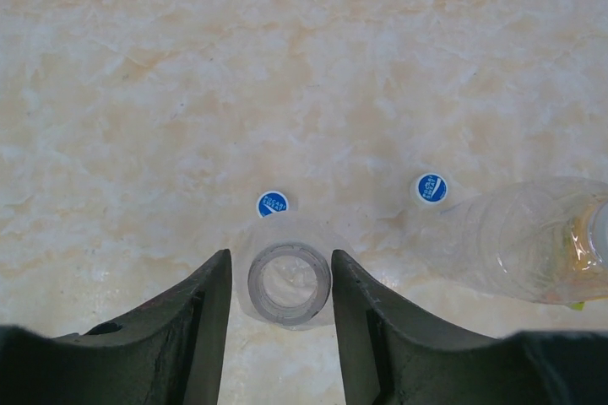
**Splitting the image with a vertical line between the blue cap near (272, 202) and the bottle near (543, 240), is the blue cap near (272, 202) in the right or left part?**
left

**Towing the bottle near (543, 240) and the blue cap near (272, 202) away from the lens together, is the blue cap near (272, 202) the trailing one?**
no

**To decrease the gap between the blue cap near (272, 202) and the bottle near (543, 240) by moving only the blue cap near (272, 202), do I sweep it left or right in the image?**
right

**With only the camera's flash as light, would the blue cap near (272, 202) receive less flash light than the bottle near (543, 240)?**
yes

